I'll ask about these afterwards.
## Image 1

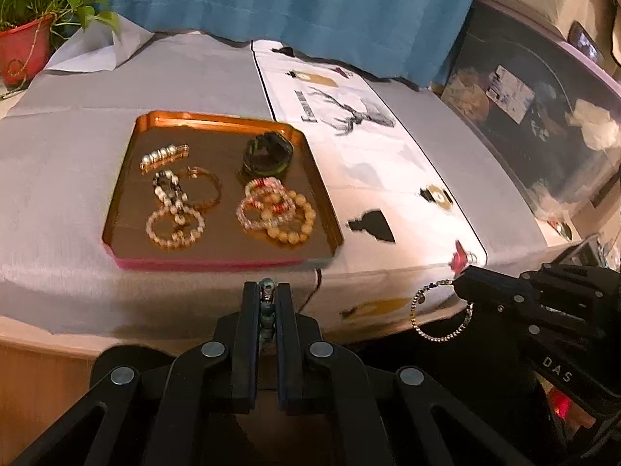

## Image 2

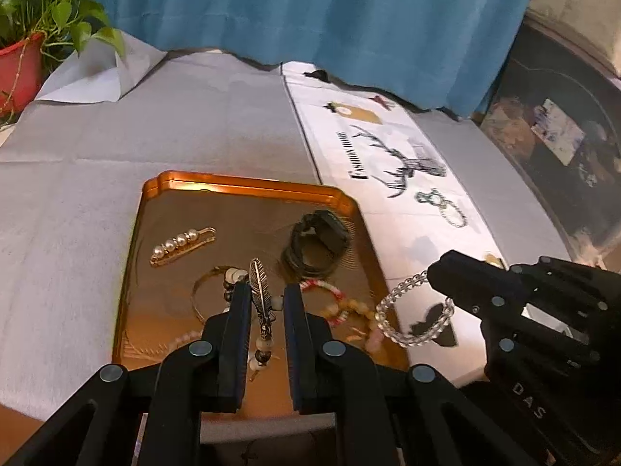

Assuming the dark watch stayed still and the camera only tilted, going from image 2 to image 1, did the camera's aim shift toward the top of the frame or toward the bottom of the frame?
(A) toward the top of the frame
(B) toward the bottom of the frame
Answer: B
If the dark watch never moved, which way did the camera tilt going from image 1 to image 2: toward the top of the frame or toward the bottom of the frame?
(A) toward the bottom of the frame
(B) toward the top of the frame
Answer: B
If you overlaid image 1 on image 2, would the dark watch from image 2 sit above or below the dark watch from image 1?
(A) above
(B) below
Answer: B
